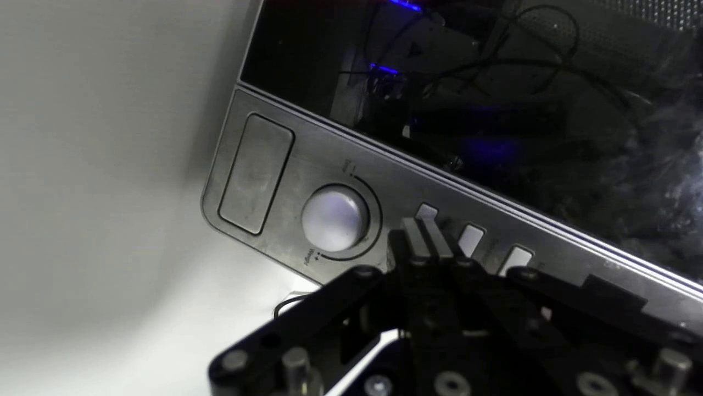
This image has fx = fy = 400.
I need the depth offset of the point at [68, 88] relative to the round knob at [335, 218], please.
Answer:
-2 inches.
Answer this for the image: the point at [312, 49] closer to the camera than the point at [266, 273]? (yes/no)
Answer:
Yes.
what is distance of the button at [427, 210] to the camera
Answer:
7 inches.
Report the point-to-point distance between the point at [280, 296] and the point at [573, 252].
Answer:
20 inches.
